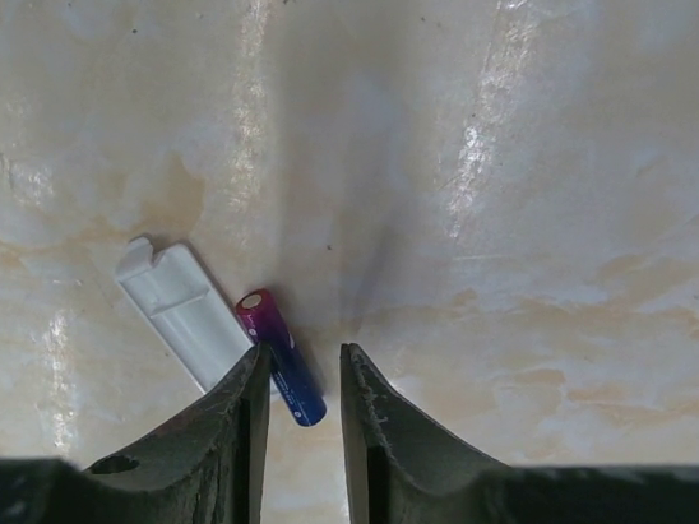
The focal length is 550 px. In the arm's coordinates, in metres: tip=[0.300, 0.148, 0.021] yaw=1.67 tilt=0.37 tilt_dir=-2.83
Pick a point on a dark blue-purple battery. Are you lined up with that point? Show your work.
Dark blue-purple battery: at (257, 307)
Where the gripper would land: (307, 338)
Offset right in the picture ~ -0.013 m
Offset up in the picture ~ 0.012 m
Picture right, in the arm's axes = (cos(yaw), sin(yaw)) = (cos(1.67), sin(1.67)) = (-0.099, 0.995)
Picture up, in the arm's axes = (-sin(yaw), cos(yaw)) = (-0.995, -0.099)
Move = offset right * picture right + offset up * picture up = -0.013 * (-0.099, 0.995) + 0.012 * (-0.995, -0.099) = (-0.011, -0.014) m
New position = tip + move = (0.300, 0.148) + (-0.011, -0.014) = (0.289, 0.134) m
Distance to move = sqrt((-0.011)**2 + (-0.014)**2) = 0.018 m
Lined up (within 0.02 m)? 0.018 < 0.02, so yes
